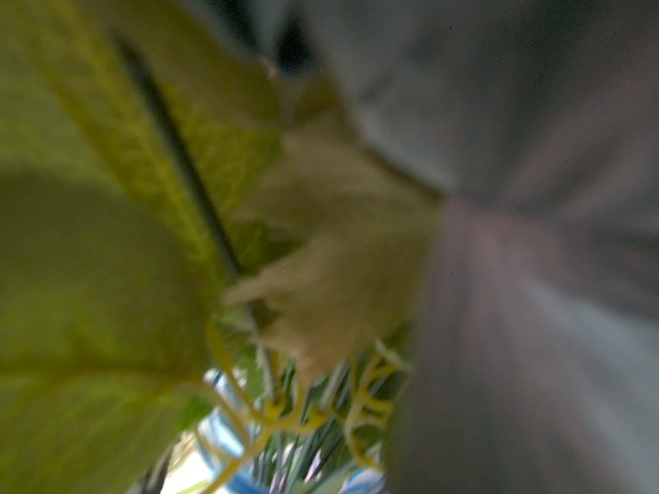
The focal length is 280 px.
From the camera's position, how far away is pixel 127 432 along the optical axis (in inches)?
2.74

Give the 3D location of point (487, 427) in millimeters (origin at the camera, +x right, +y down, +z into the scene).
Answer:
(36, 39, 66)

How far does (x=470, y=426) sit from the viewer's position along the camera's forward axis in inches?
2.63

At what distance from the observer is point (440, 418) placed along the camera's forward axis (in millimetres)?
68

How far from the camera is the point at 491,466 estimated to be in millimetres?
65

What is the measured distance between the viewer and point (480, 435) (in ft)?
0.218

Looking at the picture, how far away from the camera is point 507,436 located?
65 mm

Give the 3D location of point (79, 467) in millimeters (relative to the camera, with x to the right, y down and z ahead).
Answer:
(-61, 50, 62)

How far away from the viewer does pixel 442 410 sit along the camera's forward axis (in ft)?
0.225

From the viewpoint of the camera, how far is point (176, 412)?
8.7cm

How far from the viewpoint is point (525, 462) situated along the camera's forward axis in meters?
0.066
